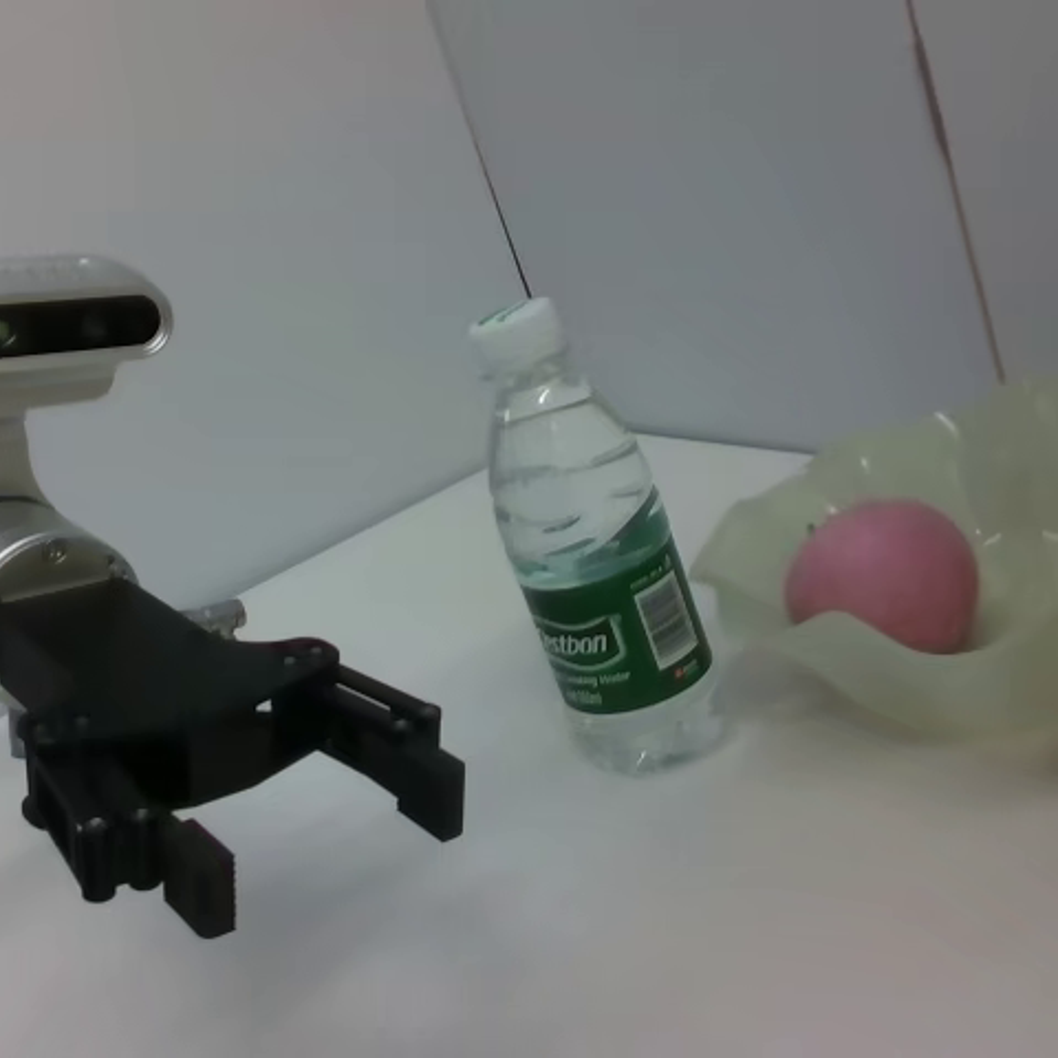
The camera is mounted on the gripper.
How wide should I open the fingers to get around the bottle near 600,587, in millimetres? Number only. 58
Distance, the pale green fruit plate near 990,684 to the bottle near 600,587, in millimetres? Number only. 128
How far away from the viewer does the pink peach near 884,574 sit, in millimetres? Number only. 479
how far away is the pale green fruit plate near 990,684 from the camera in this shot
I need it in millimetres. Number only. 414
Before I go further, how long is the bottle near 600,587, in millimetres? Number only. 179
